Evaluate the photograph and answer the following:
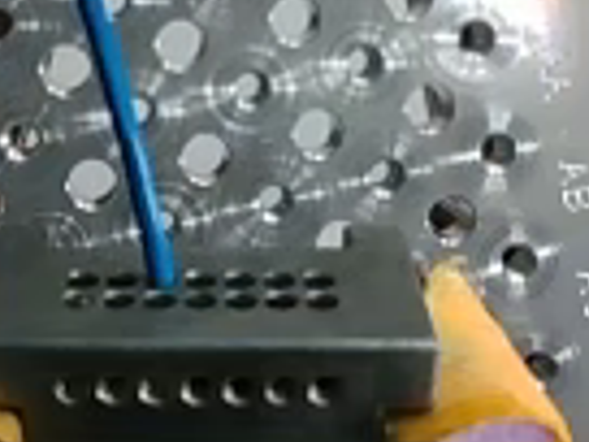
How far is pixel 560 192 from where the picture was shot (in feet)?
0.765

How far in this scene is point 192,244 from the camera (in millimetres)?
225

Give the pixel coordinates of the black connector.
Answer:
(201, 344)

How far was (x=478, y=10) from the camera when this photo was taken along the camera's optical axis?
0.739 feet

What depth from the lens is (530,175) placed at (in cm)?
23.2

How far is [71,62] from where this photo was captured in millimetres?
216

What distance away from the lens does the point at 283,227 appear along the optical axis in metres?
0.226

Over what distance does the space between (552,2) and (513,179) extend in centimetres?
3.1

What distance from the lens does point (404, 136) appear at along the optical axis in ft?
0.744

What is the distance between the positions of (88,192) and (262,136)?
0.102ft

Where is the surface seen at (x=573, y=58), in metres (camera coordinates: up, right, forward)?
(0.028, 0.048, 0.230)

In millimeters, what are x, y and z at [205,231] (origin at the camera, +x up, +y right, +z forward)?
(-2, -15, 224)

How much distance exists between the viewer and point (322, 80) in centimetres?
22.3

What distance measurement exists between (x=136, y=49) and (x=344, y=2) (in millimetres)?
36
